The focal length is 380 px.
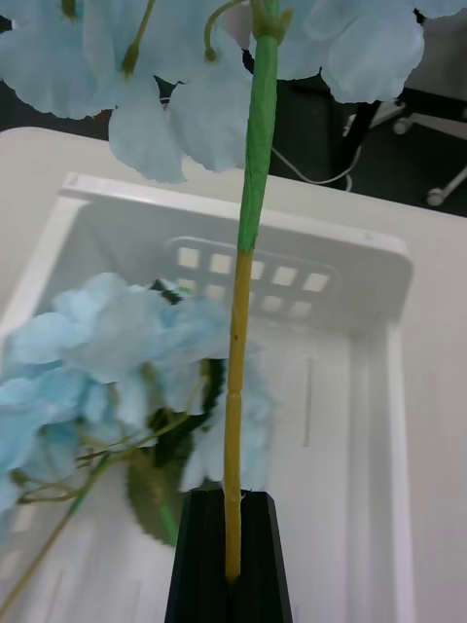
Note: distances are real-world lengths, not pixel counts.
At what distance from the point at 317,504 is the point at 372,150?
5.381 feet

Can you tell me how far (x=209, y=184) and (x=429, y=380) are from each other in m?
0.30

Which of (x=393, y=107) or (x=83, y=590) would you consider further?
(x=393, y=107)

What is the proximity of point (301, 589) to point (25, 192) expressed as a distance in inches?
16.87

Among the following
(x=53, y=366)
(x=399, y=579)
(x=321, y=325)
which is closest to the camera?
(x=53, y=366)

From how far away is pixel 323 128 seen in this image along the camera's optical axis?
1624 mm

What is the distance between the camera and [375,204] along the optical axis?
17.48 inches

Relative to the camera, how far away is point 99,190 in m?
0.25

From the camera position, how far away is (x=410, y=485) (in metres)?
0.31

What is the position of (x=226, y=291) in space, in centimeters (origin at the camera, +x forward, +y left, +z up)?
(32.4, 0.4, 1.7)

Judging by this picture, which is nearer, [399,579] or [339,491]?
[399,579]

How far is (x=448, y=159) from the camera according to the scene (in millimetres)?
1637

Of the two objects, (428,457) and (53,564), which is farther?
(428,457)

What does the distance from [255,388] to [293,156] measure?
147.3 cm

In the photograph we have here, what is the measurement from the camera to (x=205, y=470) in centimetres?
21.2

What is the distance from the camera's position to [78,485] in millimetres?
264

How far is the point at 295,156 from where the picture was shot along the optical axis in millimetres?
1530

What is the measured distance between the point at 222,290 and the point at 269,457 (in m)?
0.14

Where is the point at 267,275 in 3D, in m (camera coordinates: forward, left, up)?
(0.301, -0.028, 0.028)

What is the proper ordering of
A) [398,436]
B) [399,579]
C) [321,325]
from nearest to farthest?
[399,579] → [398,436] → [321,325]

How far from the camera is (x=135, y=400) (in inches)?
6.90

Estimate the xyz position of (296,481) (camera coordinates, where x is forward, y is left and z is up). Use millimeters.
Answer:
(292, -50, -130)

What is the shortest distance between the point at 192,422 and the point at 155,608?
0.14 meters
